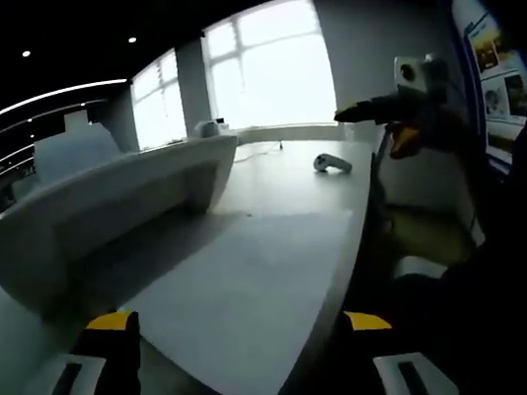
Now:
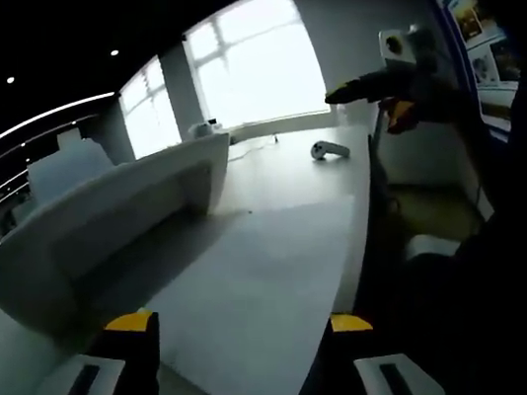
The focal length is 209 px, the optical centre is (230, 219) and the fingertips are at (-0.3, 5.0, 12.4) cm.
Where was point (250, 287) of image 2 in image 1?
[243, 286]
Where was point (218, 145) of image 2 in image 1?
[226, 147]
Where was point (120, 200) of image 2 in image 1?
[126, 190]
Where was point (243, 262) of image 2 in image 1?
[238, 261]
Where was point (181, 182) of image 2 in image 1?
[186, 178]
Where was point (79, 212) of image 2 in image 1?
[83, 197]
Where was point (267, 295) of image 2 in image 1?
[259, 295]
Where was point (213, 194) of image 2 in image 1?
[215, 193]
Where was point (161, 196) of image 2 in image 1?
[165, 189]
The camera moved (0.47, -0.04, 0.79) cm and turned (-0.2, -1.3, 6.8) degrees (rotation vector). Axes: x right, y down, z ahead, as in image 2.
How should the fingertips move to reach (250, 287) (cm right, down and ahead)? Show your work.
Same point in image 1: (243, 286)
Lens distortion: small
Corrected for the turn = (243, 286) rotated by (0.2, 1.3, -6.8) degrees = (256, 283)
Disparity in x = 256 - 250 = 6 px, too small to triangulate
Depth ≈ 14.8 cm
Right of the camera ≈ 1.5 cm
Down from the camera ≈ 5.0 cm
Offset = (right, down, depth) - fingertips = (1.5, 5.0, 14.8) - (-0.3, 5.0, 12.4) = (1.8, 0.0, 2.4) cm
Between the fingers? no
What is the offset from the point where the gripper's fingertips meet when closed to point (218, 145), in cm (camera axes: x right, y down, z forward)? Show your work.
Same point in image 1: (226, 147)
Lens distortion: small
Corrected for the turn = (226, 147) rotated by (0.2, 1.3, -6.8) degrees = (222, 147)
Disparity in x = 222 - 218 = 4 px, too small to triangulate
Depth ≈ 31.4 cm
Right of the camera ≈ -1.9 cm
Down from the camera ≈ -11.6 cm
Offset = (right, down, depth) - fingertips = (-1.9, -11.6, 31.4) - (-0.3, 5.0, 12.4) = (-1.6, -16.6, 19.0) cm
Between the fingers? no
